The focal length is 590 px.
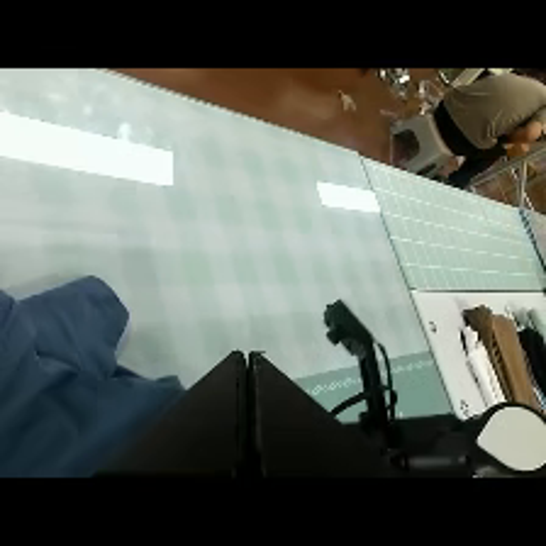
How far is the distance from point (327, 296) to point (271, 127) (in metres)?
0.265

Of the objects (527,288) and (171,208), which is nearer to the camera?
(171,208)

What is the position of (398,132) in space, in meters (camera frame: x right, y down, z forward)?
(0.917, -0.953, 3.720)

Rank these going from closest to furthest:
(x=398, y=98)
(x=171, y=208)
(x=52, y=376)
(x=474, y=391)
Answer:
(x=52, y=376) → (x=171, y=208) → (x=474, y=391) → (x=398, y=98)

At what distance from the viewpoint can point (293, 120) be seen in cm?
294.9

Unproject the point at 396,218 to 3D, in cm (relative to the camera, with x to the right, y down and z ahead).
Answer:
(25.7, -11.7, 106.1)

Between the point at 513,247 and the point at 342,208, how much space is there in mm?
818

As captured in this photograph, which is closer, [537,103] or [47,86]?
[47,86]

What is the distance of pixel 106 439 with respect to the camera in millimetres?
433

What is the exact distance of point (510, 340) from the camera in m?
1.152

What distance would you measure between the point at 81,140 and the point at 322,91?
2.967 m

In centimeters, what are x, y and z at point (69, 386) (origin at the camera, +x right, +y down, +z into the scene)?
(-13.8, 7.8, 43.8)

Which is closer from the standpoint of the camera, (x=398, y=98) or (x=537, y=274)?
(x=537, y=274)

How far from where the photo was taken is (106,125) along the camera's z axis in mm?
612

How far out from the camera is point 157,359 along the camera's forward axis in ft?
1.775

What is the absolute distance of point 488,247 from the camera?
1390mm

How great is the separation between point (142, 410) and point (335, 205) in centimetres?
53.7

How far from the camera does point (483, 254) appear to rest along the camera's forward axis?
133.8 centimetres

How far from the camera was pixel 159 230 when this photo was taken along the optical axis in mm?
609

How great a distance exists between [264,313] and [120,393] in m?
0.251

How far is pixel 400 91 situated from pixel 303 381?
3899 millimetres

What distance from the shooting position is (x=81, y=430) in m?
0.426

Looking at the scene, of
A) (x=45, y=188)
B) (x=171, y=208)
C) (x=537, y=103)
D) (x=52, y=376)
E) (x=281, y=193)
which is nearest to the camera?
(x=52, y=376)
